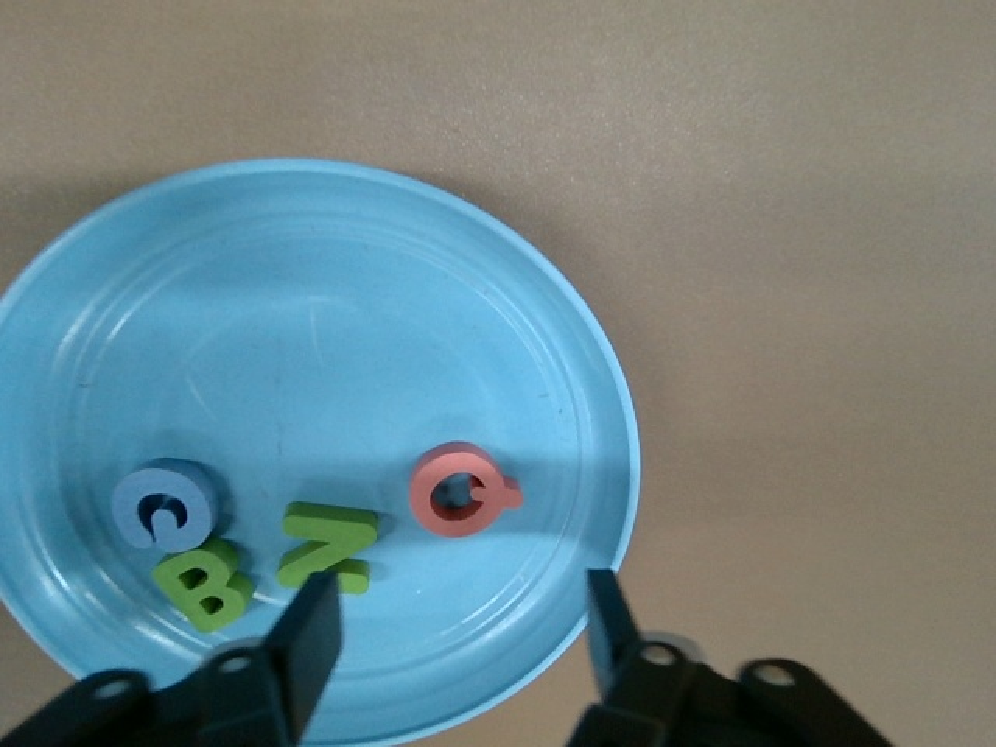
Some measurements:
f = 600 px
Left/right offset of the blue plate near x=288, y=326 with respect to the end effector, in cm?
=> 5.5cm to the left
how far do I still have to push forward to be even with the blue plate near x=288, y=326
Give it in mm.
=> Roughly 31mm
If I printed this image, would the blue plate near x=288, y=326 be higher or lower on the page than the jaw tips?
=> Higher
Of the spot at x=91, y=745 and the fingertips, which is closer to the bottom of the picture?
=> The spot at x=91, y=745
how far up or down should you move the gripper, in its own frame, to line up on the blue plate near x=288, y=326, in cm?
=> 7.2cm up
